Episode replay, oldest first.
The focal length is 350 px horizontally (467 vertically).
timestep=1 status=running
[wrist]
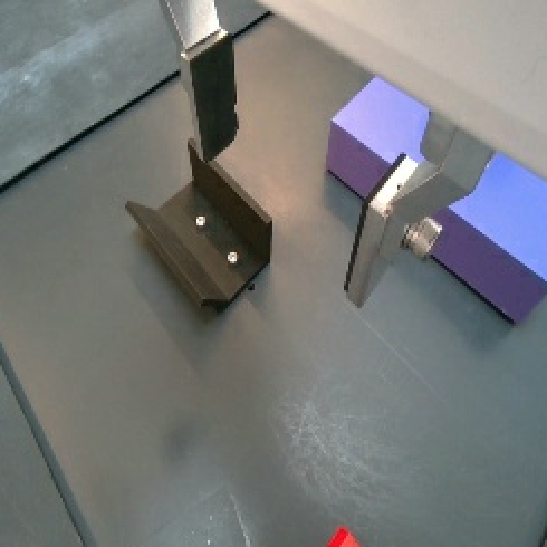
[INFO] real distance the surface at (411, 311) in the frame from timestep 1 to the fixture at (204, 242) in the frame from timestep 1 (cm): 21.1
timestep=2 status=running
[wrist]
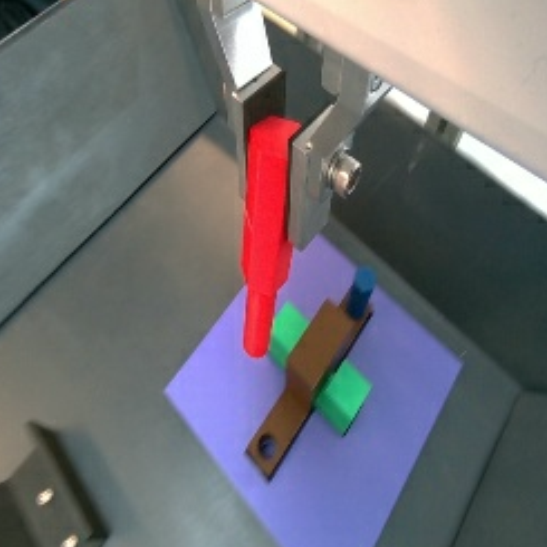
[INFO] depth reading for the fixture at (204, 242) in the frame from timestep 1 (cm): 35.7
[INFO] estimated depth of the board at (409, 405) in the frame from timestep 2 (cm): 36.6
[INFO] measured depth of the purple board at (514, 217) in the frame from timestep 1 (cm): 31.9
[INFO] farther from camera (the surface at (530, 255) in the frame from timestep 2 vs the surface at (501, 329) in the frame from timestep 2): surface at (501, 329) in the frame from timestep 2
